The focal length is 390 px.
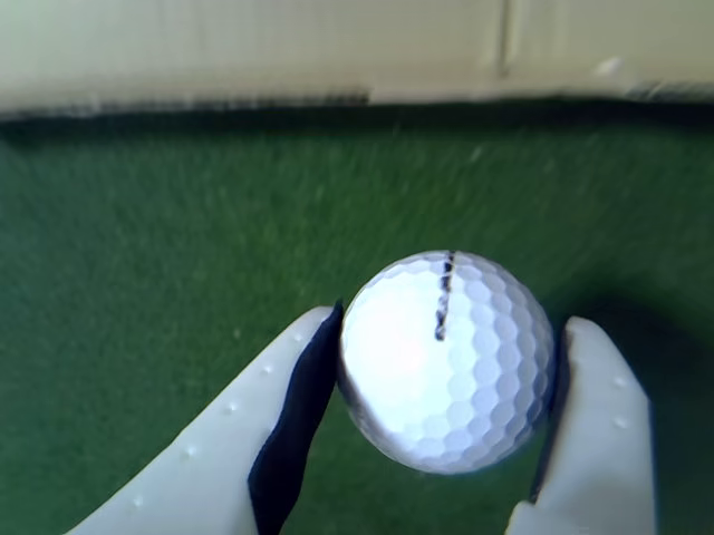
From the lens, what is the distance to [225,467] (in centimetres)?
6.5

